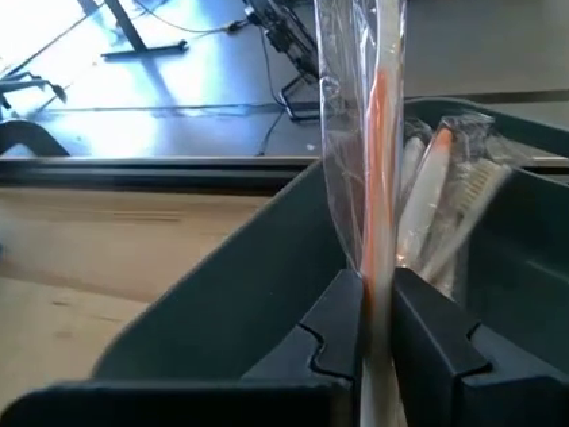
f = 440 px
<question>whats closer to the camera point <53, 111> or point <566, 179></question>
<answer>point <566, 179></answer>
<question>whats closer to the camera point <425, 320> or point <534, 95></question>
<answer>point <425, 320></answer>
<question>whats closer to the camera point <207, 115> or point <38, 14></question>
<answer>point <207, 115></answer>
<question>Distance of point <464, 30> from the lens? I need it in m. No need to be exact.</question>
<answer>2.0 meters</answer>
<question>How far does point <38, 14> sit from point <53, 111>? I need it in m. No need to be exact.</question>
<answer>1.1 meters</answer>
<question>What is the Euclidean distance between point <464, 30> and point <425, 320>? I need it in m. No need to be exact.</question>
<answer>2.3 meters</answer>
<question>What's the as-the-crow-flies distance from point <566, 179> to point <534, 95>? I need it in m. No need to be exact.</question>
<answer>1.6 meters</answer>
